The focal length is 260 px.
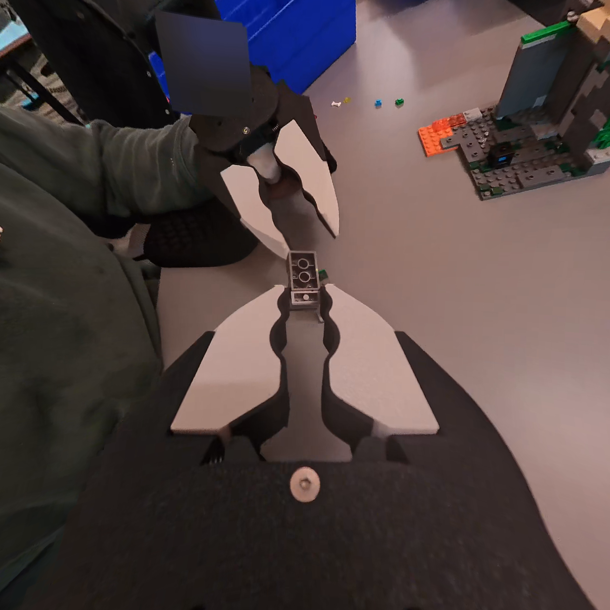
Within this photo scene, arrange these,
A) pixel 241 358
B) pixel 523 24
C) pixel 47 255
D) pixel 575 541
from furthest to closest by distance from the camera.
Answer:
pixel 523 24 → pixel 47 255 → pixel 575 541 → pixel 241 358

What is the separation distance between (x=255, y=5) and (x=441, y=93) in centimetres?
40.9

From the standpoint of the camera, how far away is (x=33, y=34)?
0.816 m

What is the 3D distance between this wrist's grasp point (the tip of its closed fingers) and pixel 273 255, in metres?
0.172

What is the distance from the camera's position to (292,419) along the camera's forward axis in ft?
0.729

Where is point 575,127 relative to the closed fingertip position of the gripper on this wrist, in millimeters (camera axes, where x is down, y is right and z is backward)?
(-152, 244, -87)

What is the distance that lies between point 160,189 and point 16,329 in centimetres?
21.9

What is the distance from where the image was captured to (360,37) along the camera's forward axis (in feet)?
1.455

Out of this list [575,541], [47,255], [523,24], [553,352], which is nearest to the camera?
[575,541]

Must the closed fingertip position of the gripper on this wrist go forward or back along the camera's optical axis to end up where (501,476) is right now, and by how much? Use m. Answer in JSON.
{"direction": "back", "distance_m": 0.090}

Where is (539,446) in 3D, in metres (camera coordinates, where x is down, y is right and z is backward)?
(0.093, 0.155, -0.169)

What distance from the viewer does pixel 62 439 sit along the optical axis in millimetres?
208

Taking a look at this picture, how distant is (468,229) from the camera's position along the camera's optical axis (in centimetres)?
24.4

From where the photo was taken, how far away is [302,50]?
381 mm

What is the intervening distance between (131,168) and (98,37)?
100.6 centimetres

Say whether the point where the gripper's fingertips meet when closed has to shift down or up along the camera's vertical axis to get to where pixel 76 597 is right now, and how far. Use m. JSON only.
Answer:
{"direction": "down", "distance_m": 0.051}

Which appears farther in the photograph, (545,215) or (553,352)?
(545,215)

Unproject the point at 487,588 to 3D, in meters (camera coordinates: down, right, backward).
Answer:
(0.042, 0.027, -0.038)

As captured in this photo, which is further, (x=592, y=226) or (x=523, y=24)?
(x=523, y=24)

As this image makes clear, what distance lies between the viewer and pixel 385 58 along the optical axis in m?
0.396

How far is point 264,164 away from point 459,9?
1.492 ft

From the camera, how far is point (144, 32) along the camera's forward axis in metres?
0.132

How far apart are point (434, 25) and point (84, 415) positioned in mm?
676

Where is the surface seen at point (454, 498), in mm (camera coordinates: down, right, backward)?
(36, 28, -48)

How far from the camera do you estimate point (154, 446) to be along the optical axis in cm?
6.0

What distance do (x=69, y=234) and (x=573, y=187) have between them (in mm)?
498

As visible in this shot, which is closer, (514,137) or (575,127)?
(575,127)
